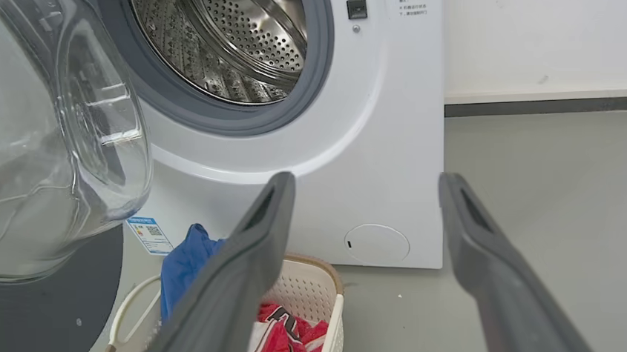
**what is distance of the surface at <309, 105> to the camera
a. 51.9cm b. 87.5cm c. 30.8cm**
a

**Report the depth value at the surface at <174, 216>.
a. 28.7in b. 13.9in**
a

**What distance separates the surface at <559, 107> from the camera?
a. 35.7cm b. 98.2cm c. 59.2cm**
b

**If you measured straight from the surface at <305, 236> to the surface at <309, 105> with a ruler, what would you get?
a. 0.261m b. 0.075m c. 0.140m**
a

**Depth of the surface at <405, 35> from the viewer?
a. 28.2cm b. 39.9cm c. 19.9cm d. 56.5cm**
b

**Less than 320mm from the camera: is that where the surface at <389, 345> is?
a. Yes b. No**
b

